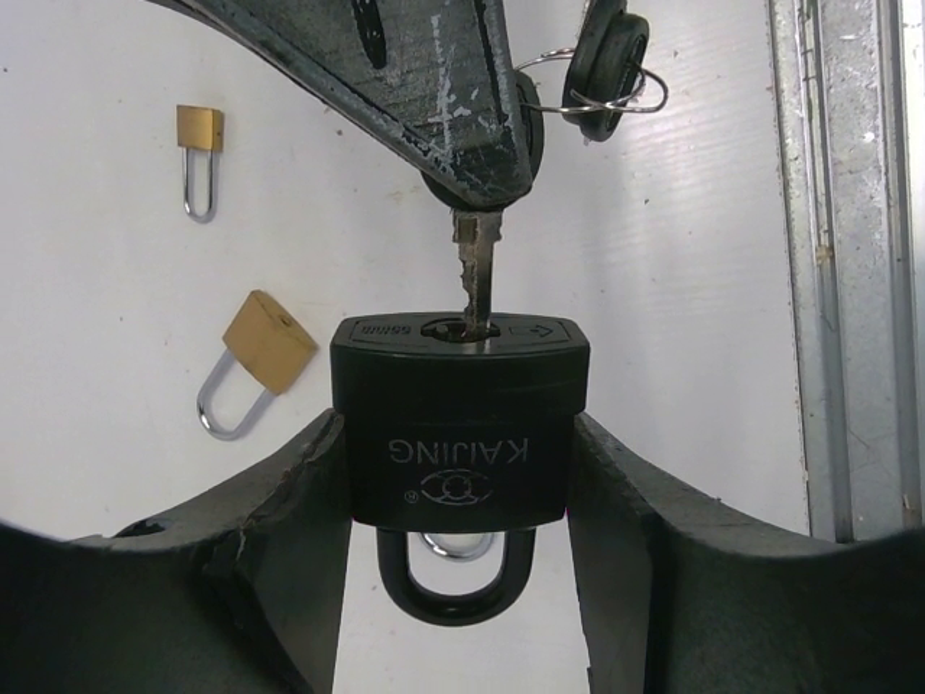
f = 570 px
1. Seen from behind a backlit sign showing this photo, does the smaller brass padlock @ 265,339 appear to the left or right of the black rectangular padlock @ 457,427?
A: right
B: left
A
2. Which of the black rectangular padlock @ 457,427 or the smaller brass padlock @ 265,339 does not have the other one to its left, from the camera's view?
A: the smaller brass padlock
B: the black rectangular padlock
A
3. Would the key @ 477,230 need a longer hook than the smaller brass padlock @ 265,339 to pull it in to the camera?
A: no
B: yes
A
